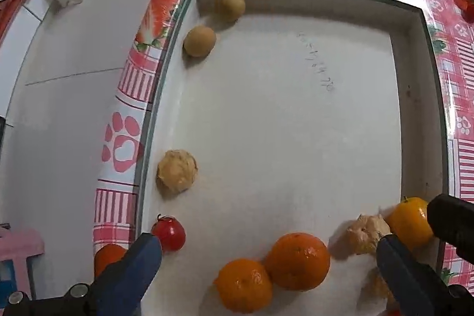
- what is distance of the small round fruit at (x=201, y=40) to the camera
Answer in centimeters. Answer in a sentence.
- The depth of the small round fruit at (x=201, y=40) is 19.0 cm.
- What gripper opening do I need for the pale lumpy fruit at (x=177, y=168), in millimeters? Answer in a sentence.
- The real width of the pale lumpy fruit at (x=177, y=168) is roughly 28 mm.
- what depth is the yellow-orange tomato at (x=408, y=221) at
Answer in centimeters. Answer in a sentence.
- The yellow-orange tomato at (x=408, y=221) lies at roughly 15.5 cm from the camera.
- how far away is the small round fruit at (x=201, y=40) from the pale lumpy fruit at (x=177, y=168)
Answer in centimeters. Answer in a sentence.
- The direct distance between the pale lumpy fruit at (x=177, y=168) and the small round fruit at (x=201, y=40) works out to 10.4 cm.
